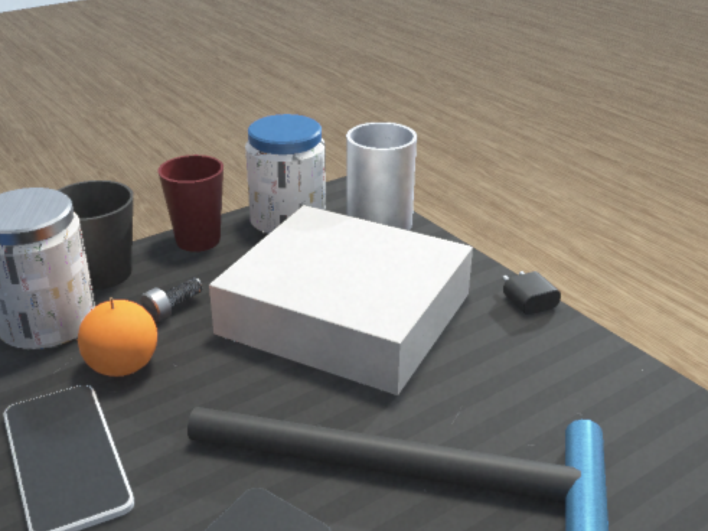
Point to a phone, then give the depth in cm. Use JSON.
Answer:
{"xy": [65, 463], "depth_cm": 60.4}

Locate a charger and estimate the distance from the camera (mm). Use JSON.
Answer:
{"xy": [531, 292], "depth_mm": 778}

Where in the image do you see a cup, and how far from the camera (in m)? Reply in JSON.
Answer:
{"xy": [193, 199], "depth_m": 0.836}

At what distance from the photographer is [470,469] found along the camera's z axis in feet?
1.929

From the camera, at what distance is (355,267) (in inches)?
29.53

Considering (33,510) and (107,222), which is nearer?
(33,510)

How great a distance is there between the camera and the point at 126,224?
793 millimetres

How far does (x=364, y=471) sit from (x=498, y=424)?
117 mm

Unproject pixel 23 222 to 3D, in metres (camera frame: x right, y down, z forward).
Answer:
(-0.271, -0.035, 0.677)

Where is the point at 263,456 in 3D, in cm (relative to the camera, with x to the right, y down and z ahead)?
(-6.8, 14.3, 62.5)

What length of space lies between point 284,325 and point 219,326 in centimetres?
7.3

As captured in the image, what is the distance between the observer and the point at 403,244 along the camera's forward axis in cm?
78.6

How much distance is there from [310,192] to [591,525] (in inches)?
18.17

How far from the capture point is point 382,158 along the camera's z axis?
0.851 meters

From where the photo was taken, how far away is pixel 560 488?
57.7cm

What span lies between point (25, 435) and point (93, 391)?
64 millimetres

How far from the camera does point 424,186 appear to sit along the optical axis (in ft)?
9.359

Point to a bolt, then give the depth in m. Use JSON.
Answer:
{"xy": [169, 299], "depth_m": 0.767}

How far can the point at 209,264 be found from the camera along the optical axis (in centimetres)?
85.5
